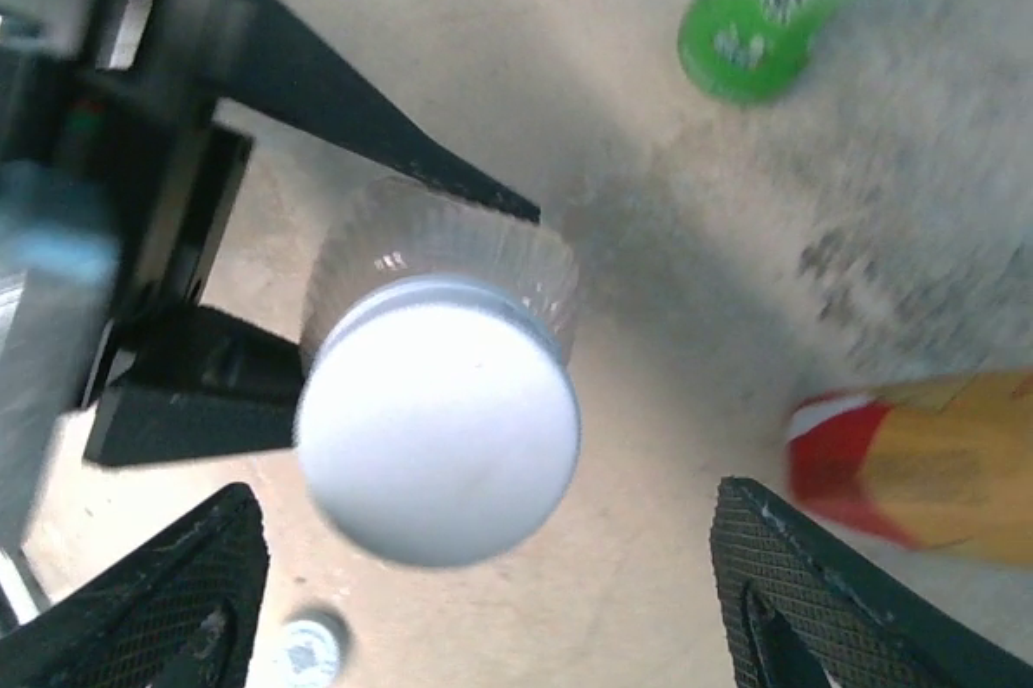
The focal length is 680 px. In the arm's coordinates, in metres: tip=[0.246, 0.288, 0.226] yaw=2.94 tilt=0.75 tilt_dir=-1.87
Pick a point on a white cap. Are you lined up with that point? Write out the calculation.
White cap: at (439, 435)
Spot straight below the gripper: (489, 516)
Error right in the image ≈ -0.007 m
Error up in the image ≈ 0.011 m
Image right, in the arm's axes = (cos(yaw), sin(yaw)) = (cos(2.94), sin(2.94)) = (-0.980, 0.200)
Image up, in the arm's axes = (-sin(yaw), cos(yaw)) = (-0.200, -0.980)
Move = error right * image right + error up * image up = -0.007 * (-0.980, 0.200) + 0.011 * (-0.200, -0.980) = (0.005, -0.012) m
Target = tip + move = (0.246, 0.288) + (0.005, -0.012) = (0.251, 0.276) m
Distance to move = sqrt(0.005^2 + (-0.012)^2) = 0.013 m
Lined up (within 0.02 m)? 0.013 < 0.02, so yes
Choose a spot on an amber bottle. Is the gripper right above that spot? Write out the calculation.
Amber bottle: at (929, 454)
Spot straight below the gripper: (489, 516)
Error right in the image ≈ 0.158 m
Error up in the image ≈ 0.009 m
Image right, in the arm's axes = (cos(yaw), sin(yaw)) = (cos(2.94), sin(2.94)) = (-0.980, 0.200)
Image up, in the arm's axes = (-sin(yaw), cos(yaw)) = (-0.200, -0.980)
Move = error right * image right + error up * image up = 0.158 * (-0.980, 0.200) + 0.009 * (-0.200, -0.980) = (-0.157, 0.023) m
Target = tip + move = (0.246, 0.288) + (-0.157, 0.023) = (0.089, 0.311) m
Distance to move = sqrt((-0.157)^2 + 0.023^2) = 0.159 m
Lined up (within 0.02 m)? 0.159 >= 0.02, so no
